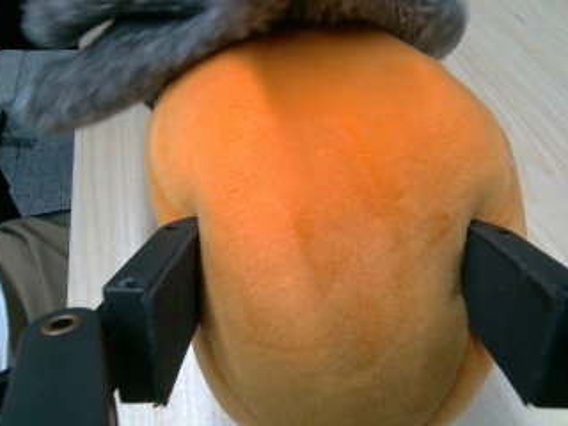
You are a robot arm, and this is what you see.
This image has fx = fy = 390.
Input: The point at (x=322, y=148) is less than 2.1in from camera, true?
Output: no
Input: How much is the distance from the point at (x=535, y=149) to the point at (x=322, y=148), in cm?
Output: 20.1cm
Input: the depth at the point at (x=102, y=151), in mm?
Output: 227mm
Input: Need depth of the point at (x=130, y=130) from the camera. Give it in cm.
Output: 23.7cm
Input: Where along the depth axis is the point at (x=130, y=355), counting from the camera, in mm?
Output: 66mm
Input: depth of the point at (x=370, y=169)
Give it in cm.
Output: 8.1cm
